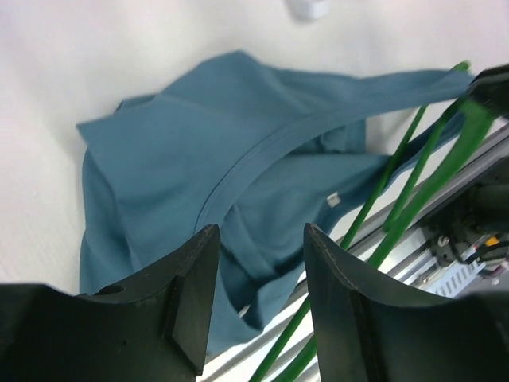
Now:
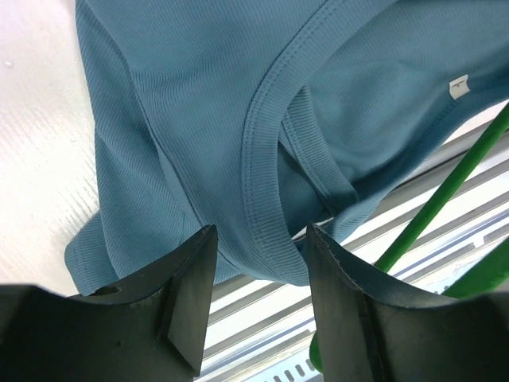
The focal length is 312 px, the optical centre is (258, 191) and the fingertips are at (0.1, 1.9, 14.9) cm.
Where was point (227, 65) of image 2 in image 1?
[183, 194]
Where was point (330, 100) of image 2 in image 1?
[252, 212]
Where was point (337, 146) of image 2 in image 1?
[260, 243]
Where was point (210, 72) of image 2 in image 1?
[172, 198]
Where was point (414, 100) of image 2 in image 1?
[306, 209]
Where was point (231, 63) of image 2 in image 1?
[186, 192]
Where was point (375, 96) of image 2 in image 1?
[281, 208]
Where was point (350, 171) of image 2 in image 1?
[270, 259]
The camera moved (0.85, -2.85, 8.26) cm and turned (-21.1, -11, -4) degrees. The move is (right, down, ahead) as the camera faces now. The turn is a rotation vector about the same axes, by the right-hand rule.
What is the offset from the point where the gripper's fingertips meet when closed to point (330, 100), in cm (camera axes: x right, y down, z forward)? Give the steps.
In image 1: (252, 212)
Lens distortion: small, but the shift is too small to rely on once the turn is undone
Depth ≈ 17.8 cm
Right of the camera = (x - centre x) * depth / focal length = (330 - 258) * 17.8 / 312 = 4.1 cm
Down from the camera = (y - centre y) * depth / focal length = (100 - 191) * 17.8 / 312 = -5.2 cm
From the fingertips = (right, down, depth) - fingertips = (4.1, -5.2, 17.8) - (0.1, 1.9, 14.9) = (4.0, -7.1, 2.9) cm
Between the fingers? no
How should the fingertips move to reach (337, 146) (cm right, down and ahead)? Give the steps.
In image 1: (260, 243)
Lens distortion: small, but the shift is too small to rely on once the turn is undone
Depth ≈ 18.7 cm
Right of the camera = (x - centre x) * depth / focal length = (337 - 258) * 18.7 / 312 = 4.7 cm
Down from the camera = (y - centre y) * depth / focal length = (146 - 191) * 18.7 / 312 = -2.7 cm
From the fingertips = (right, down, depth) - fingertips = (4.7, -2.7, 18.7) - (0.1, 1.9, 14.9) = (4.6, -4.6, 3.8) cm
Between the fingers? no
